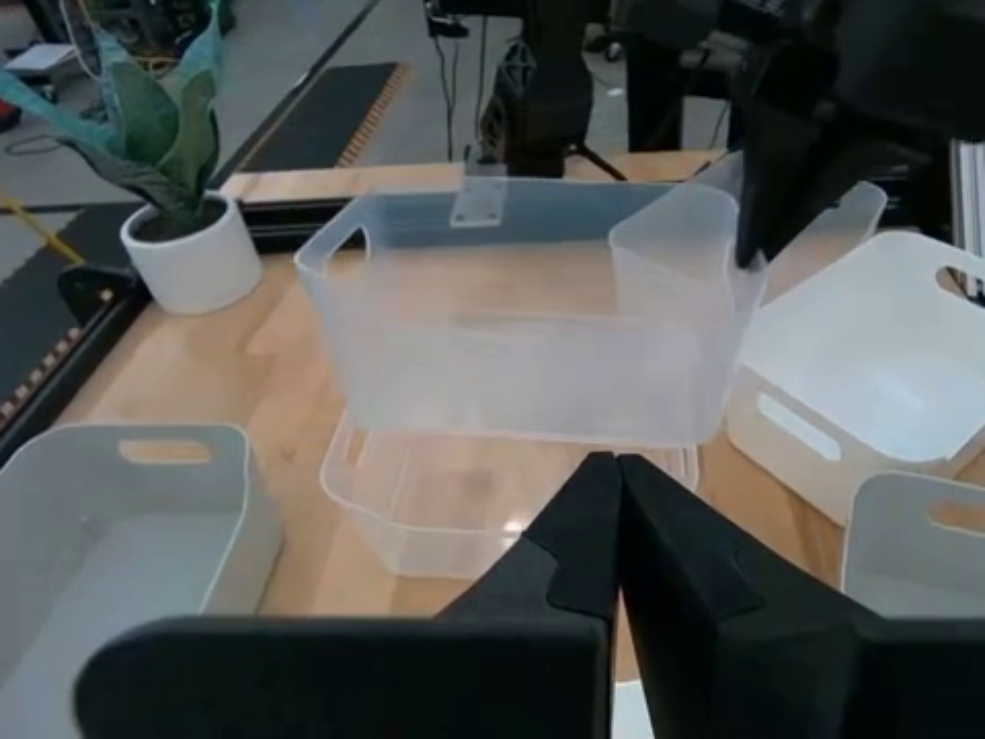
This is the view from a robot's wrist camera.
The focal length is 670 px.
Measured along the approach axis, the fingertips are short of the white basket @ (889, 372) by 35.0 centimetres.
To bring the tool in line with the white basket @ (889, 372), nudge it right.
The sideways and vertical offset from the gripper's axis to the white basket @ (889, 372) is 23.0 centimetres to the right and 10.4 centimetres down.
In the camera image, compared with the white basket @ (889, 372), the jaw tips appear lower.
